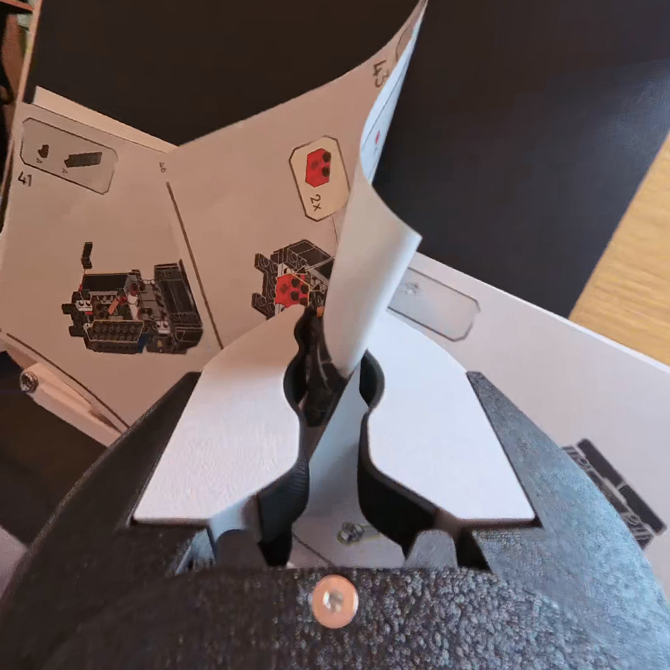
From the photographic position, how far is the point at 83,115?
18.4 centimetres

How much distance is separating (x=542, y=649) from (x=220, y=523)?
0.155ft

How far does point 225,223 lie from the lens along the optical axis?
6.30 inches

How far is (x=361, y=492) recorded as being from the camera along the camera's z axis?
77 mm

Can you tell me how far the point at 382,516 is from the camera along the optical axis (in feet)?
0.24

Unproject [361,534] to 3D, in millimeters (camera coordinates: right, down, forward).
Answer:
(11, 77, 149)

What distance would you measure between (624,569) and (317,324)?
0.299ft

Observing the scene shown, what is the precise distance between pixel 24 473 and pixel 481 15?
428 millimetres

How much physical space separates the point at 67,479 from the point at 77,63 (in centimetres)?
30.8

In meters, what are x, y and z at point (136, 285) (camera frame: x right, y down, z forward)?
(-0.091, -0.023, 0.176)

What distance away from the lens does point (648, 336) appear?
0.14 meters

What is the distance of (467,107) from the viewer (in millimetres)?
141

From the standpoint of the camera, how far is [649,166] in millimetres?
130

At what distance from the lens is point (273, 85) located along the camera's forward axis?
158 millimetres

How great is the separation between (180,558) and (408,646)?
34 millimetres

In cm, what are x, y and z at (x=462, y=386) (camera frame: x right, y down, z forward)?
(3.0, 1.2, 9.0)

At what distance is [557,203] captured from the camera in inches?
5.41

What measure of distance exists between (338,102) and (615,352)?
5.14 inches
